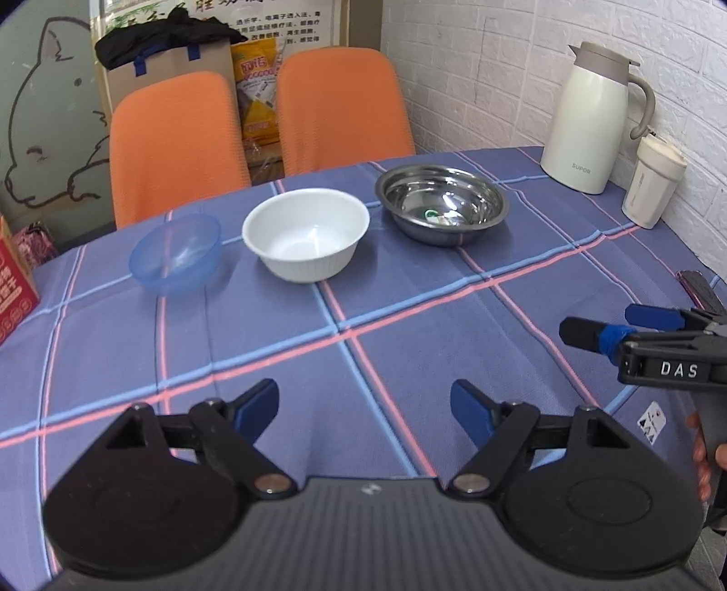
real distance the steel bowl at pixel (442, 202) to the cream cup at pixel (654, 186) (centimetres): 35.3
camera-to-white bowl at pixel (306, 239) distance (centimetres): 33.2
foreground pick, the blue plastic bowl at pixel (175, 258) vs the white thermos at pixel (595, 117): blue plastic bowl
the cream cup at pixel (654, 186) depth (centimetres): 35.9
